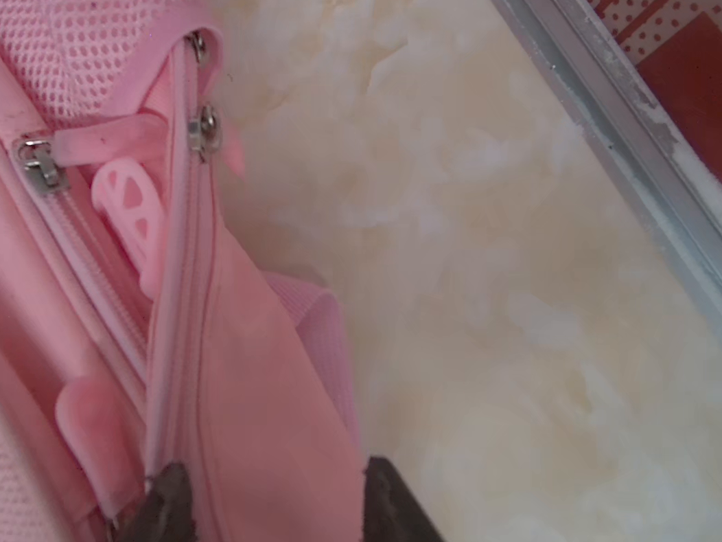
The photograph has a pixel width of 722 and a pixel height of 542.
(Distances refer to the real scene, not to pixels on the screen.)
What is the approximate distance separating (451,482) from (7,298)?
0.476 feet

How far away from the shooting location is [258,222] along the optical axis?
16.6 cm

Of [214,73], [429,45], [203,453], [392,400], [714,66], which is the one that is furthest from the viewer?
[714,66]

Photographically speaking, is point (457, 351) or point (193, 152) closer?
point (193, 152)

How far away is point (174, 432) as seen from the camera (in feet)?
0.295

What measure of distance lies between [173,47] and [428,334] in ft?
0.396

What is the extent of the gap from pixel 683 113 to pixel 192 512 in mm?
260

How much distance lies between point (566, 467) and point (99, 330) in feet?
0.511

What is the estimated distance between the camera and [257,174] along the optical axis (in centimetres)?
16.9

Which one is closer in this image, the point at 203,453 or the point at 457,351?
the point at 203,453

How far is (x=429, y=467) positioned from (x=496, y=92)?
0.447ft

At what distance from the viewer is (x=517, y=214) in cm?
19.0

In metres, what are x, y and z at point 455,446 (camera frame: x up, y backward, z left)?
(-0.055, -0.169, -0.030)

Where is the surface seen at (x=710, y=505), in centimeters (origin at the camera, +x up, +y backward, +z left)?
(-7.1, -18.4, -11.1)

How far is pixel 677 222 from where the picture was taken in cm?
21.6

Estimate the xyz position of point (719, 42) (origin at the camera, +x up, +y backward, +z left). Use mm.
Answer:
(87, -215, -141)

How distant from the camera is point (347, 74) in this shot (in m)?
0.186

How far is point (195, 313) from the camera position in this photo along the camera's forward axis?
103mm

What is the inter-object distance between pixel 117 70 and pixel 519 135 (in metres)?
0.153

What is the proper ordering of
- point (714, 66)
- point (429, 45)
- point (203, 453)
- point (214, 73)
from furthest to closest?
point (714, 66) → point (429, 45) → point (214, 73) → point (203, 453)

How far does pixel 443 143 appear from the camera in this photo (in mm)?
189

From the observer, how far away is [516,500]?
0.171 metres

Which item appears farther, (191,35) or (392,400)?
(392,400)
